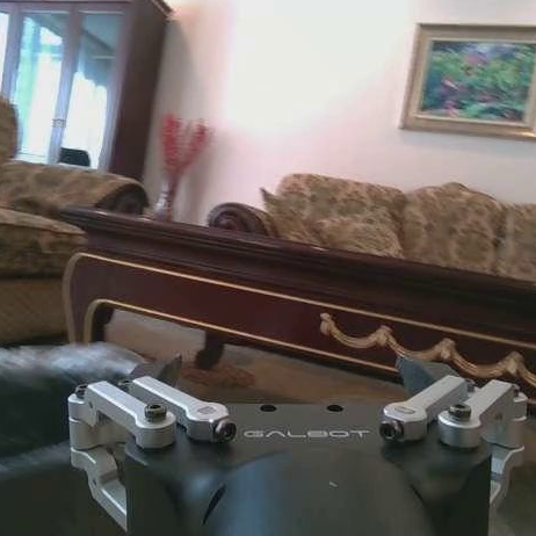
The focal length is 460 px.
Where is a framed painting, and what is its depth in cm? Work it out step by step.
Position in the image: (479, 80)
Opposite edges: (478, 136), (488, 26)
Span in the image = sqrt((488 - 478)^2 + (136 - 26)^2) = 110 px
True span: about 65.1 cm
Distance = focal length * true span / span in the image = 460 * 65.1 / 110 = 272.2 cm
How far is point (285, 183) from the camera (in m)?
2.75
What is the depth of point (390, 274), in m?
0.80
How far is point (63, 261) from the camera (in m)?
1.50
